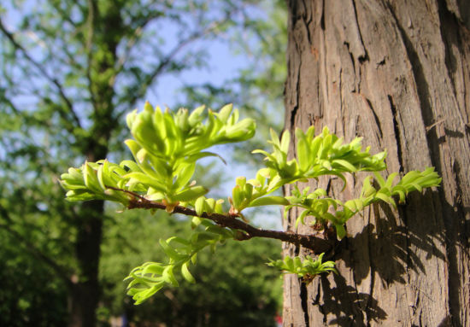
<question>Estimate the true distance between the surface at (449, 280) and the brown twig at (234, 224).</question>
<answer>10.0 centimetres.</answer>
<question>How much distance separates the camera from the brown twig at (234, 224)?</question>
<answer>20.1 centimetres.</answer>
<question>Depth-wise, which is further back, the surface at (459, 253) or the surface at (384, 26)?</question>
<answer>The surface at (384, 26).</answer>
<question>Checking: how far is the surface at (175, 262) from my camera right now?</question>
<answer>21.1 centimetres.</answer>
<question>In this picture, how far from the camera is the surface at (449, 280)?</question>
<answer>22.1 centimetres.</answer>
